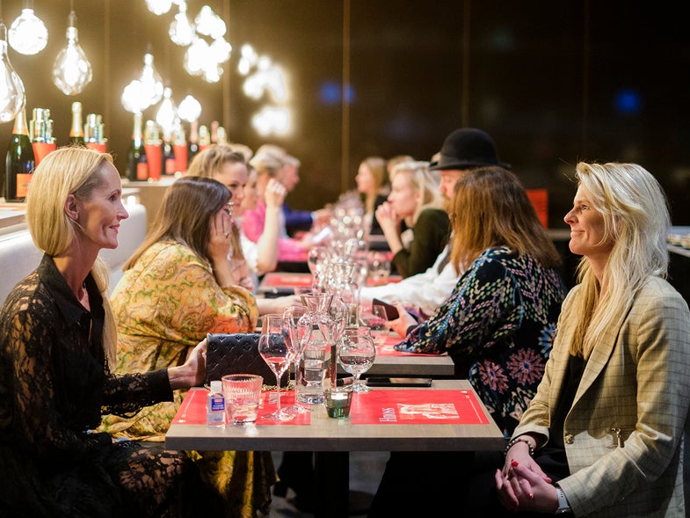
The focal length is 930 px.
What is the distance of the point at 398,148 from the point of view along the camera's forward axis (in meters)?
10.3

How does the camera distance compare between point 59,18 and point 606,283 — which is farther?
point 59,18

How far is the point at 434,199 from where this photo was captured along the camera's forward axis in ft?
19.9

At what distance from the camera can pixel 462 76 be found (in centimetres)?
1024

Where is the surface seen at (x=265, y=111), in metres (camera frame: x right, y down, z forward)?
(-0.88, -1.64, 10.32)

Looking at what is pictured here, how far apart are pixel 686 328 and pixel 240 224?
3322 millimetres

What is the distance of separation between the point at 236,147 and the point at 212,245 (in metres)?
1.73

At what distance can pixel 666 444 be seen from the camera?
213 centimetres

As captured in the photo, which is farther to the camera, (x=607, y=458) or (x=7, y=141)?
(x=7, y=141)

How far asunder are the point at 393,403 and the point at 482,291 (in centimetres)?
73

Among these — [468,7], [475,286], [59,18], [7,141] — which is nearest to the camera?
[475,286]

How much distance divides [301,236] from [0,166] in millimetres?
4321

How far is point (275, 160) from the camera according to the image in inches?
299

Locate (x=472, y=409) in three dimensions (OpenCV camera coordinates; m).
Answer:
(0.33, 0.39, 2.42)

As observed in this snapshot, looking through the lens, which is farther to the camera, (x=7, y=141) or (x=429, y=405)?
(x=7, y=141)

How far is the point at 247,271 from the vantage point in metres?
4.52

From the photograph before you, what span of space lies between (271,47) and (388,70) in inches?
52.1

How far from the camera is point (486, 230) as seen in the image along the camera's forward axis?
3.30 meters

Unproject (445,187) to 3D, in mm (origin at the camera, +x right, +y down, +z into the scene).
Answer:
(522, -371, 4864)

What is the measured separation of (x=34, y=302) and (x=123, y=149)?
470 centimetres

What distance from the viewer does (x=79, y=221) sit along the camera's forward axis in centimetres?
237

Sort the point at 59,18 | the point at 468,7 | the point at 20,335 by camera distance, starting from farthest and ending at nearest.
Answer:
the point at 468,7 → the point at 59,18 → the point at 20,335

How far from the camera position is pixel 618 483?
7.09ft
